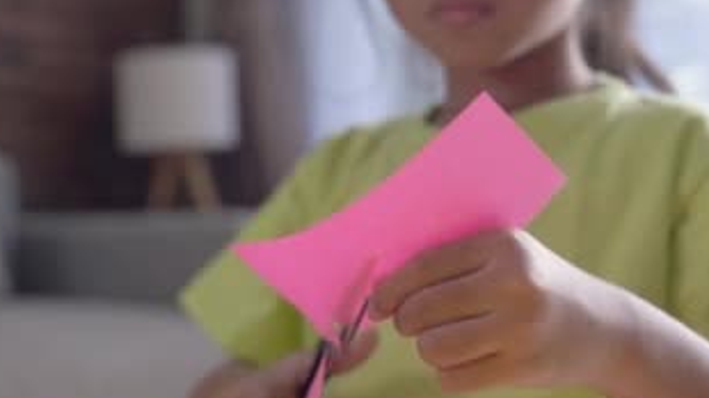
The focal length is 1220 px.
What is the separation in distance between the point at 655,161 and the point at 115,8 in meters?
2.89

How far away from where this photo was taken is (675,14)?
2594 mm

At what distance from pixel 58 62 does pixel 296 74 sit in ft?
2.10

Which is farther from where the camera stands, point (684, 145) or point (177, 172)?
point (177, 172)

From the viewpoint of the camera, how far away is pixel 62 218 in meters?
2.72

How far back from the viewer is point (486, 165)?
1.29 feet

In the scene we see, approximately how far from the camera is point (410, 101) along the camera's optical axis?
2.96m

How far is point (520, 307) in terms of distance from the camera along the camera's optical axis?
45cm

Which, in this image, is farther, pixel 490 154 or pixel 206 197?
pixel 206 197

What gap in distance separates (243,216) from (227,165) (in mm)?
1206

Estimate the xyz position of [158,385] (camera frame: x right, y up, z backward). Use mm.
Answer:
(-259, -246, -1627)

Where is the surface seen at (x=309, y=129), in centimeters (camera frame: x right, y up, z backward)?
(-12, 19, -325)

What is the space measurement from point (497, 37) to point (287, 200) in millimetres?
229

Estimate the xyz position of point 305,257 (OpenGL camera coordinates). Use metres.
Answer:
(-0.02, -0.02, -0.44)

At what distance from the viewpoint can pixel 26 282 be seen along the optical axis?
2621mm

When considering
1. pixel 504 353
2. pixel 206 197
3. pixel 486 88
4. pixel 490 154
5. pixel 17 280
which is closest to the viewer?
pixel 490 154

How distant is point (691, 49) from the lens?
8.43 feet

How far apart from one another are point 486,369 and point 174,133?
261 cm

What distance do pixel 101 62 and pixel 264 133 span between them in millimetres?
518

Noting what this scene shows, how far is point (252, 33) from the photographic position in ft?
10.9

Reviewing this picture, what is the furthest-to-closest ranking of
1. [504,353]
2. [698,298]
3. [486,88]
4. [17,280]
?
[17,280], [486,88], [698,298], [504,353]

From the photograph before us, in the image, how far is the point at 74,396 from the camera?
4.96 ft
